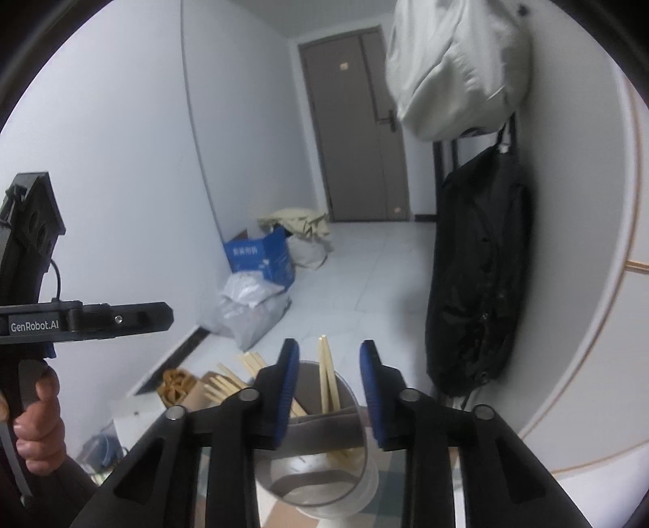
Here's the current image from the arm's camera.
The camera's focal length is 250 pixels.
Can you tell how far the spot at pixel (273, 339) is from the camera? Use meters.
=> ~1.148 m
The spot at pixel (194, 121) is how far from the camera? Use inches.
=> ~39.9 in
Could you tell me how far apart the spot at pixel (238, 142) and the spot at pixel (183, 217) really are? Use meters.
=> ~0.668 m
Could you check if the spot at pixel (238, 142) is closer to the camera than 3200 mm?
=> yes
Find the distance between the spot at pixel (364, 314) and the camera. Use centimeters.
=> ~121.6 cm
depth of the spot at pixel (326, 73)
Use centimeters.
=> ~178.0 cm
